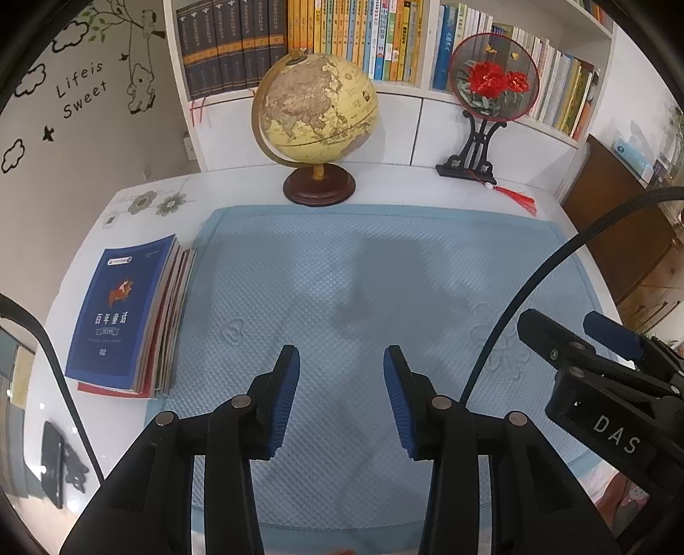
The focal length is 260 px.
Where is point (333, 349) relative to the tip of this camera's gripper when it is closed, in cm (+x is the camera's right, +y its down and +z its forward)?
(-0.5, 3.7, 16.1)

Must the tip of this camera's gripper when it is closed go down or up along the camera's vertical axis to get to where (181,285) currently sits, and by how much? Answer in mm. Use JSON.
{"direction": "up", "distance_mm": 35}

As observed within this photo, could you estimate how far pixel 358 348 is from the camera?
0.293 m

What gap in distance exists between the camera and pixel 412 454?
68mm

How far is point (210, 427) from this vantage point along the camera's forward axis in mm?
65

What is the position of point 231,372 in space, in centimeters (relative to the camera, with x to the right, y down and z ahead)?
(-12.1, 9.8, 26.9)

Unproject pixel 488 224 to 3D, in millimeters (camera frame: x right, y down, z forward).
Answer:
(281, -114, 427)

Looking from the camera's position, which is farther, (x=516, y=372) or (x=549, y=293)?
(x=549, y=293)

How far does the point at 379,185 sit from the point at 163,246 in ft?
1.305

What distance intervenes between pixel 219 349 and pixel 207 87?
19.69 inches

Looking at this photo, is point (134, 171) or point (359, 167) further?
point (134, 171)

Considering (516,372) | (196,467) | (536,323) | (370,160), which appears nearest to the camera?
(536,323)

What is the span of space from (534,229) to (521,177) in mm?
200

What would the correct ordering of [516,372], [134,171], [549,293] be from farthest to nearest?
1. [134,171]
2. [549,293]
3. [516,372]

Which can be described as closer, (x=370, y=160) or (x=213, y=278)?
(x=213, y=278)

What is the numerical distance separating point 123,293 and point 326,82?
383mm

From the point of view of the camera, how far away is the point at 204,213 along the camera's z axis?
1.453ft

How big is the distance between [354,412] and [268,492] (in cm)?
12.6

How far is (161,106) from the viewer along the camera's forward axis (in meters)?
1.369

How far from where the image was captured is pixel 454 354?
0.287m

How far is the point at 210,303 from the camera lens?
0.319 metres

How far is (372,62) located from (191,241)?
0.484 meters

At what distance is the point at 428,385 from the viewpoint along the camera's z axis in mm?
91

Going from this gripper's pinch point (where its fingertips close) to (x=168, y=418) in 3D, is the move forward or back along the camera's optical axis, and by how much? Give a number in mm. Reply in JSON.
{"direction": "back", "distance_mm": 64}

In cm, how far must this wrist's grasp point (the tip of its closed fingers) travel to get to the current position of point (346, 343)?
16.9

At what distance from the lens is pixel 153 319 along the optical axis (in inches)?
9.90

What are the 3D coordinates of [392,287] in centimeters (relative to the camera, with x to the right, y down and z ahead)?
(7.0, 0.3, 34.1)
